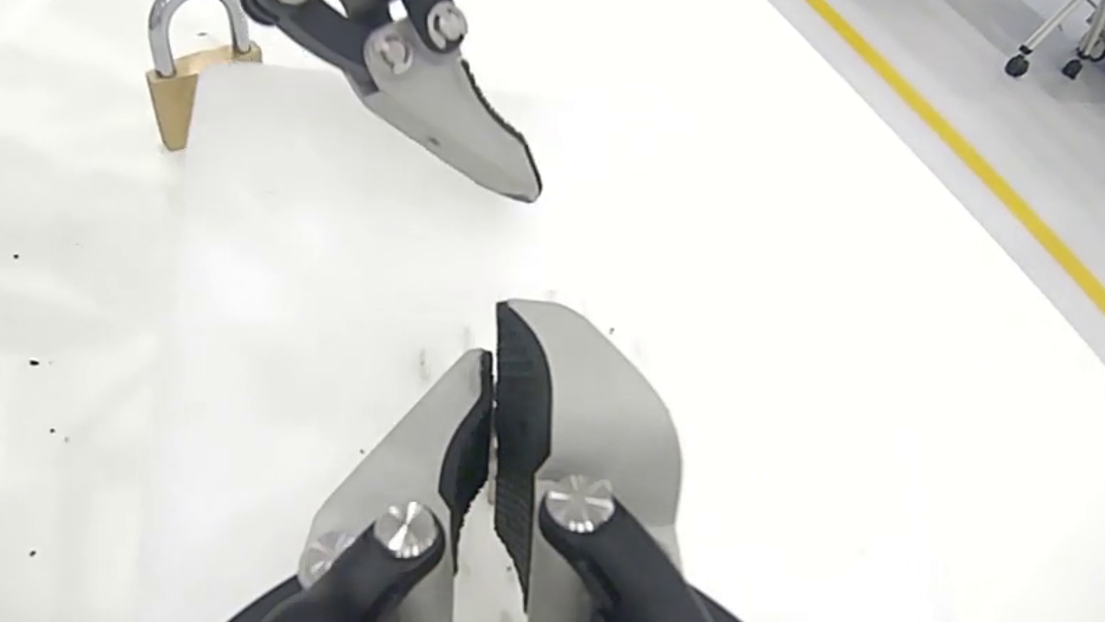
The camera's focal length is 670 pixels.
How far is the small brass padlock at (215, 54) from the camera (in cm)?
26.7
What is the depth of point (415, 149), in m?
0.286
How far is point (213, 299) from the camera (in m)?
0.229
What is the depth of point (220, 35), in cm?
31.1
